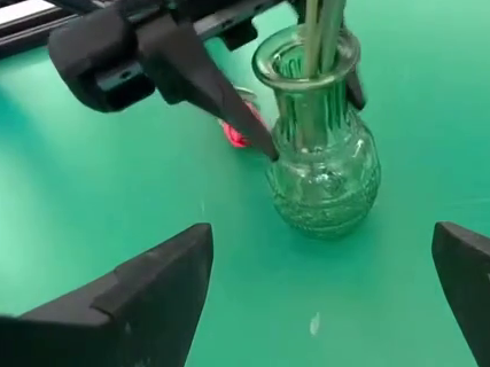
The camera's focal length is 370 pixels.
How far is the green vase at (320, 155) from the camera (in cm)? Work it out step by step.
Physical size ~ 13.1 cm
Edge pixels: (298, 25), (335, 237)
Size in the image = sqrt((335 - 298)**2 + (237 - 25)**2) = 215 px
Depth = focal length * physical size / size in the image = 370 * 13.1 / 215 = 22.5 cm
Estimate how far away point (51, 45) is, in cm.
15.9
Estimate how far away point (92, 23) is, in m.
0.162
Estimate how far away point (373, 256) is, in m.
0.243
